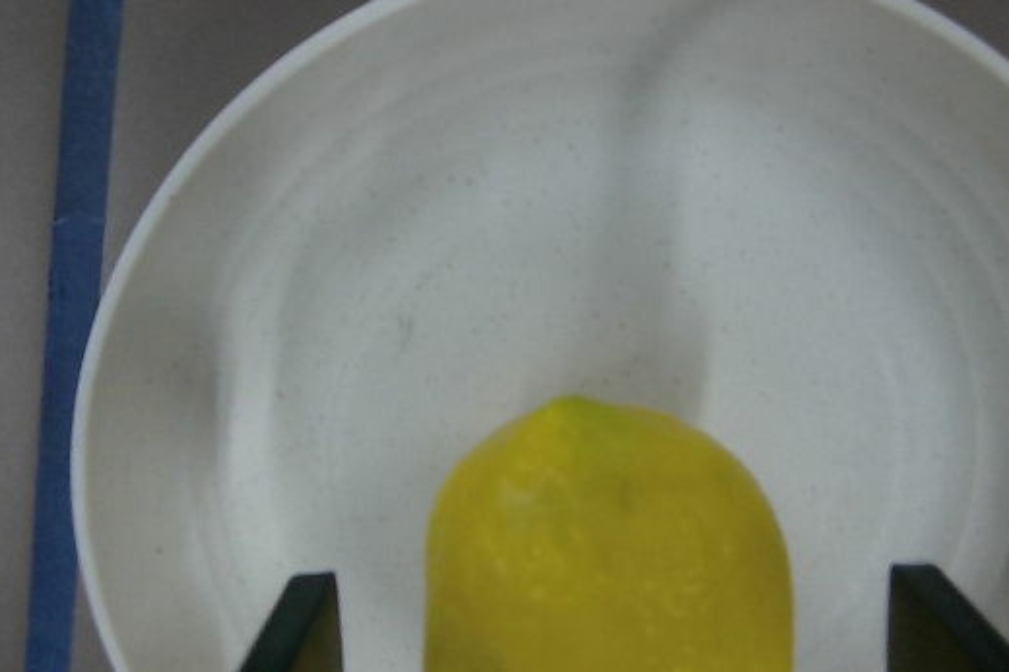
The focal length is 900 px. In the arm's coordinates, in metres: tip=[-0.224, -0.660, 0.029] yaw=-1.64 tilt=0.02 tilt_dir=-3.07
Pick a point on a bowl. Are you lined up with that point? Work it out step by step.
Bowl: pixel (707, 181)
Where the gripper would land: (607, 589)
Error right in the picture ≈ 0.021 m
Error up in the picture ≈ 0.071 m
Picture right, in the arm's axes = (cos(yaw), sin(yaw)) = (cos(-1.64), sin(-1.64)) = (-0.069, -0.998)
Picture up, in the arm's axes = (-sin(yaw), cos(yaw)) = (0.998, -0.069)
Move = error right * picture right + error up * picture up = 0.021 * (-0.069, -0.998) + 0.071 * (0.998, -0.069) = (0.069, -0.026) m
New position = tip + move = (-0.224, -0.660) + (0.069, -0.026) = (-0.155, -0.686) m
Length of the move = sqrt(0.069^2 + (-0.026)^2) = 0.074 m
Lined up (within 0.02 m)? 0.074 >= 0.02, so no
